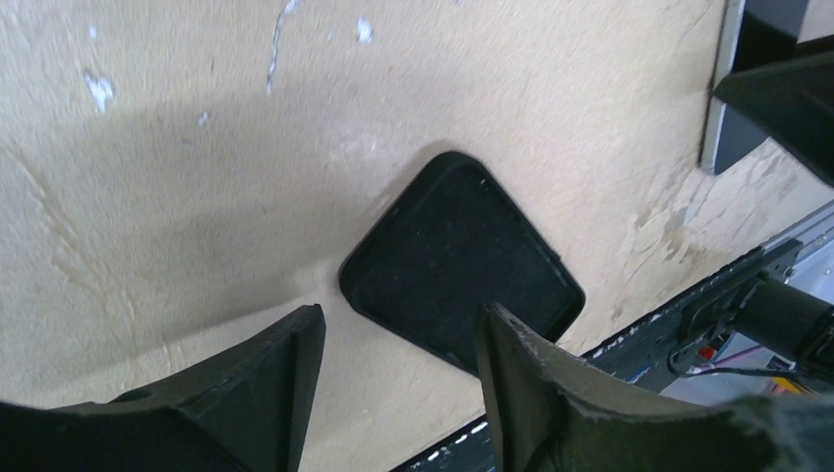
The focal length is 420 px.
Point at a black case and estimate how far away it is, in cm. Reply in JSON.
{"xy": [452, 253], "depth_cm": 18.6}
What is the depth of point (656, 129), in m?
0.23
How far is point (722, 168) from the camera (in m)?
0.28
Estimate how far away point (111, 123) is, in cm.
10.5
